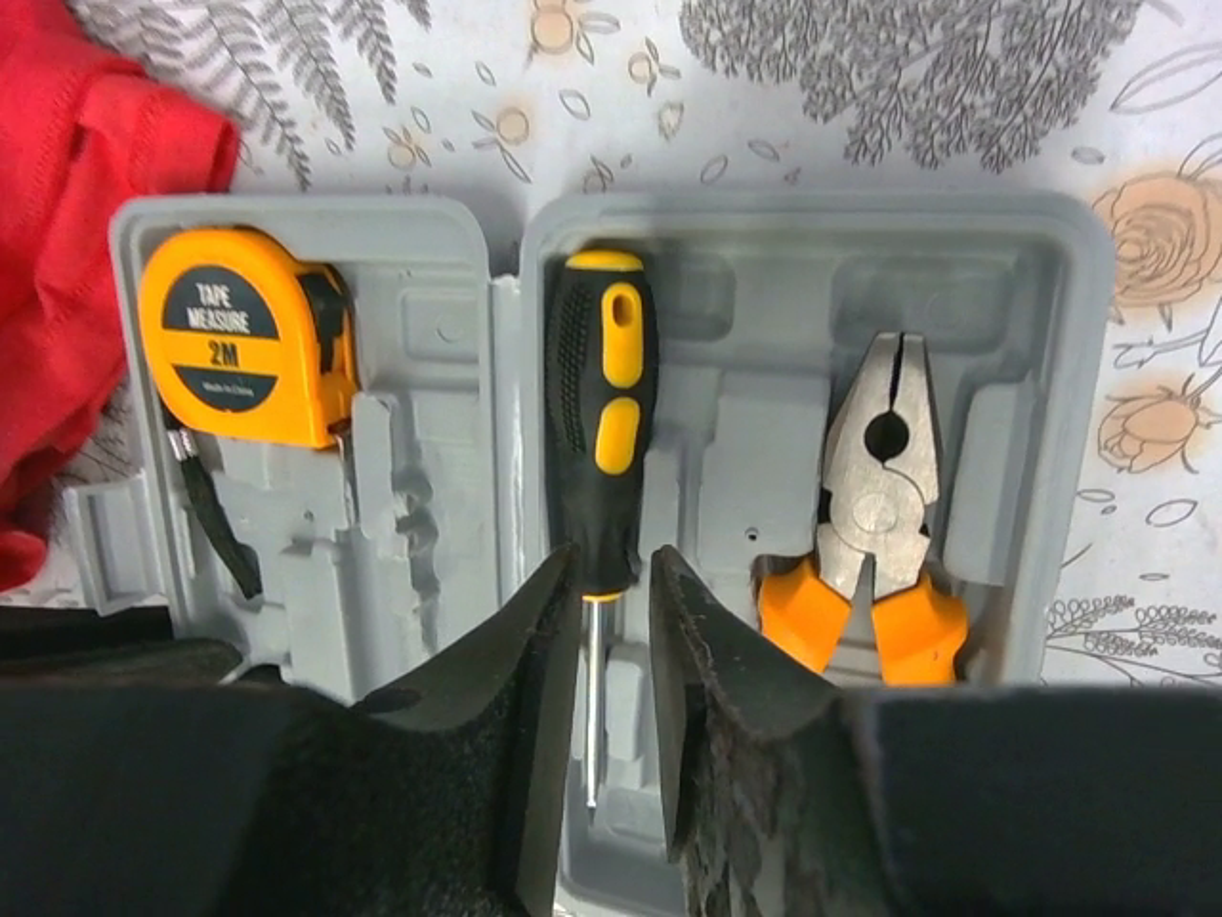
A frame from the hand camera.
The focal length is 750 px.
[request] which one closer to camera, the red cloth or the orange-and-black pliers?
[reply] orange-and-black pliers
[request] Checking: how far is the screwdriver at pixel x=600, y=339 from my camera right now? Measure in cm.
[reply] 16.6
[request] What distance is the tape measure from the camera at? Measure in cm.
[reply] 19.9
